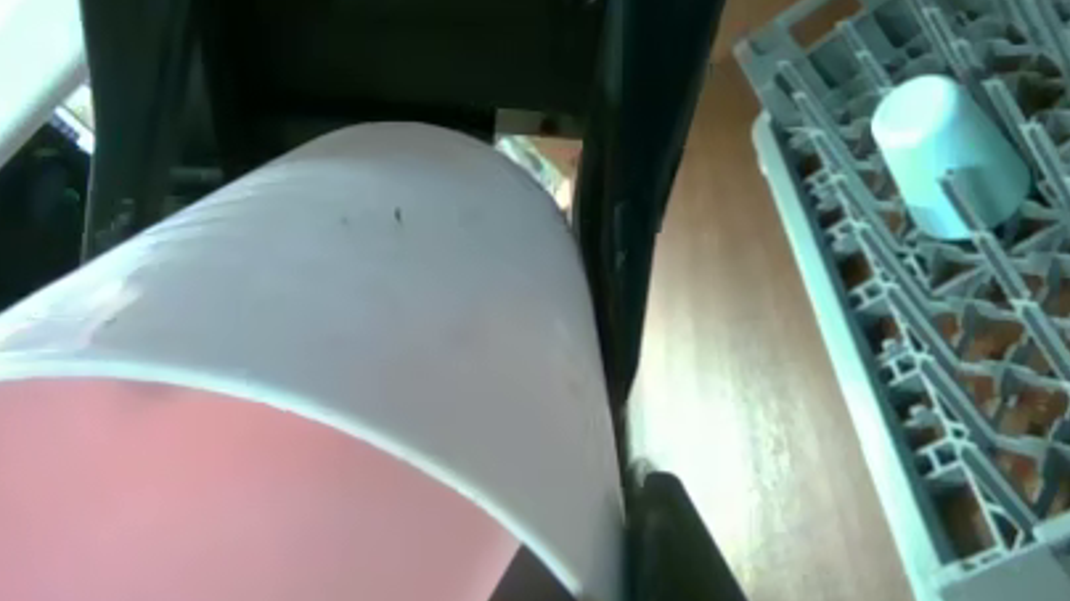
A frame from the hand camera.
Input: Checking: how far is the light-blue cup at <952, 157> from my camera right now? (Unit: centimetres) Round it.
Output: 50
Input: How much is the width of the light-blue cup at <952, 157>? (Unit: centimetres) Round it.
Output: 7
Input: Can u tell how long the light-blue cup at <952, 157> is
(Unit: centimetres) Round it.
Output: 10
